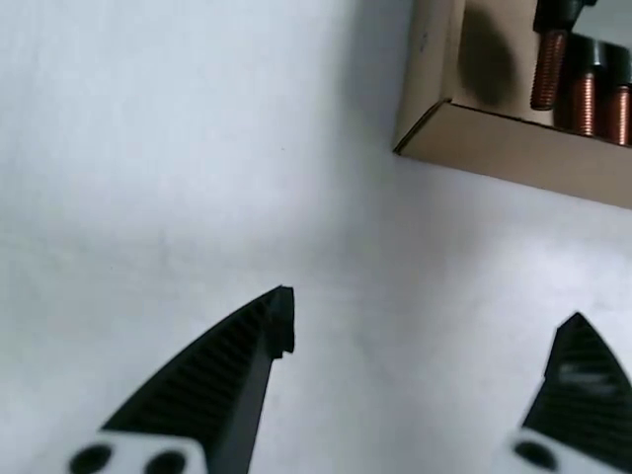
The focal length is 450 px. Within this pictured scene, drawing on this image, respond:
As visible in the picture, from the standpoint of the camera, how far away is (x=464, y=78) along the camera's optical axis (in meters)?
0.197

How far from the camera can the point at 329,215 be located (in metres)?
0.180

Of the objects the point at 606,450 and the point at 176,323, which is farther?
the point at 176,323

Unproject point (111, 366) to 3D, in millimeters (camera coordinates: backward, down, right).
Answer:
(-160, 48, -70)

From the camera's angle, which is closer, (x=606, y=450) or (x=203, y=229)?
(x=606, y=450)

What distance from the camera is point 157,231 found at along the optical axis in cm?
16.8

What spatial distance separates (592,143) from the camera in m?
0.154

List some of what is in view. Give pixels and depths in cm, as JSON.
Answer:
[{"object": "desk", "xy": [147, 149], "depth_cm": 17.2}]

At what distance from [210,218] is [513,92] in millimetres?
143

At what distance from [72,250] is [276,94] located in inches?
3.85

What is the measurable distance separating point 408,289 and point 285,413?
6.7cm

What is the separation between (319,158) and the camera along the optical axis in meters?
0.182

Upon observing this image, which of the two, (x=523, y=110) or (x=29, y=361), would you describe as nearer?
(x=29, y=361)

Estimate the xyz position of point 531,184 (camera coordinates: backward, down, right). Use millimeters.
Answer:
(-195, -21, 97)

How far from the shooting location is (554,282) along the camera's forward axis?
0.632ft

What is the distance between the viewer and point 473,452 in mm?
178

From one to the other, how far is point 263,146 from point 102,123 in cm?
6.1

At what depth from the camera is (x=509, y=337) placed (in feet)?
0.611
